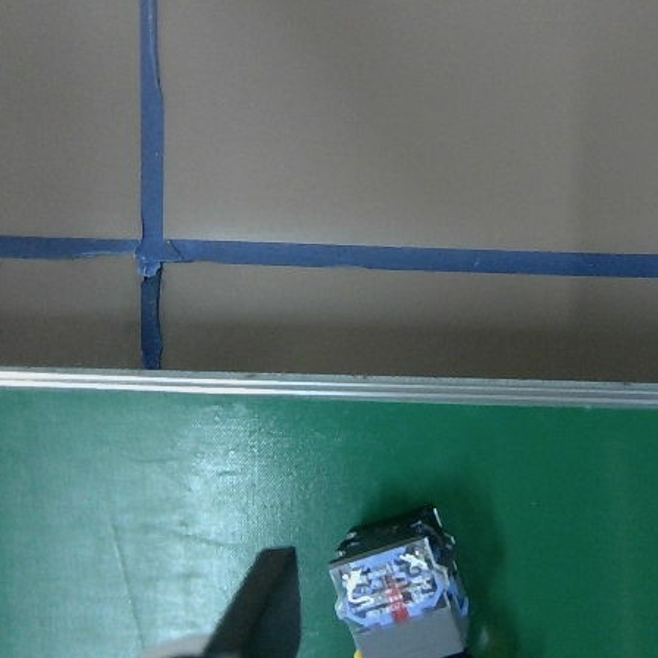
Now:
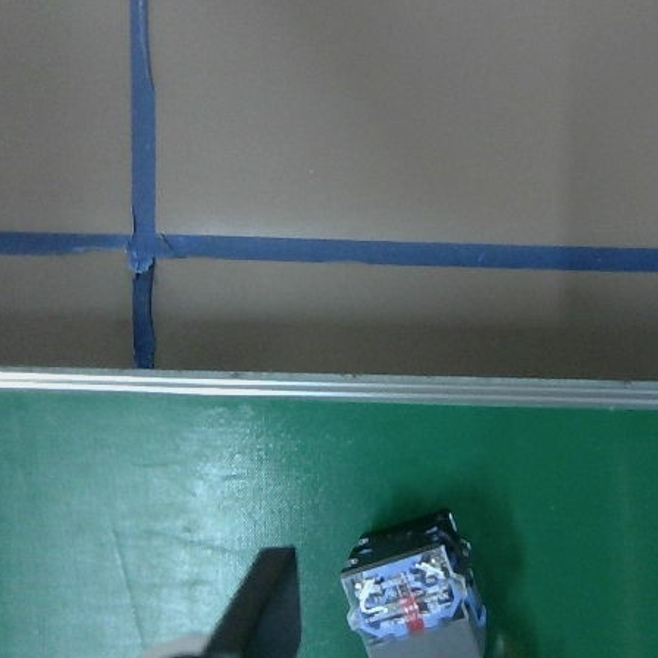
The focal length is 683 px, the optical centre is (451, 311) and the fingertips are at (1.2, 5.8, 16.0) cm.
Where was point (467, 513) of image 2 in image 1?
[453, 508]
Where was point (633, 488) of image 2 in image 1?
[621, 485]
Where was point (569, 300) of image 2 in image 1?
[561, 304]
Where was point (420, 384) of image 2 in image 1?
[412, 384]
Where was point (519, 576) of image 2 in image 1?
[502, 570]
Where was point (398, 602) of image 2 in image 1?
[384, 592]
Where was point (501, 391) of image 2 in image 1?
[491, 391]
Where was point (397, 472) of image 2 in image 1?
[384, 468]
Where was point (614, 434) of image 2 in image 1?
[604, 433]
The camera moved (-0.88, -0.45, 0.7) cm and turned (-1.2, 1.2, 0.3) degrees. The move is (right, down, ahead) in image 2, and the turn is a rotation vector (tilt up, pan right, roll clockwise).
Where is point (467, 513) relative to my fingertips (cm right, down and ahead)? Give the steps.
In image 1: (453, 508)
Lens distortion: small
Corrected for the turn = (453, 508) rotated by (1.2, -1.2, -0.3) degrees = (440, 493)
Parallax in x = 440 - 467 = -27 px
Pixels from centre = 440 - 451 = -11 px
Depth = (focal length * move right - pixels from centre * move ahead) / parallax = (683 * (-0.88) - (-11) * 0.7) / (-27) = (-601.04 - (-7.7)) / (-27) = -593.34 / (-27) = 22.0 cm
Right of the camera = (x - centre x) * depth / focal length = (467 - 451) * 22.0 / 683 = 0.5 cm
Down from the camera = (y - centre y) * depth / focal length = (513 - 311) * 22.0 / 683 = 6.5 cm
Offset = (right, down, depth) - fingertips = (0.5, 6.5, 22.0) - (1.2, 5.8, 16.0) = (-0.7, 0.7, 6.0) cm
If I closed now, would that point be between the fingertips? no
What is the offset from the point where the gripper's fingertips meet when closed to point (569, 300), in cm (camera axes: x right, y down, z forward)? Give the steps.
In image 1: (561, 304)
Lens distortion: small
Corrected for the turn = (561, 304) rotated by (1.2, -1.2, -0.3) degrees = (546, 289)
Parallax in x = 546 - 569 = -23 px
Pixels from centre = 546 - 451 = 95 px
Depth = (focal length * move right - pixels from centre * move ahead) / parallax = (683 * (-0.88) - 95 * 0.7) / (-23) = (-601.04 - 66.5) / (-23) = -667.54 / (-23) = 29.0 cm
Right of the camera = (x - centre x) * depth / focal length = (569 - 451) * 29.0 / 683 = 5.0 cm
Down from the camera = (y - centre y) * depth / focal length = (300 - 311) * 29.0 / 683 = -0.5 cm
Offset = (right, down, depth) - fingertips = (5.0, -0.5, 29.0) - (1.2, 5.8, 16.0) = (3.8, -6.3, 13.0) cm
If I closed now, would that point be between the fingertips? no
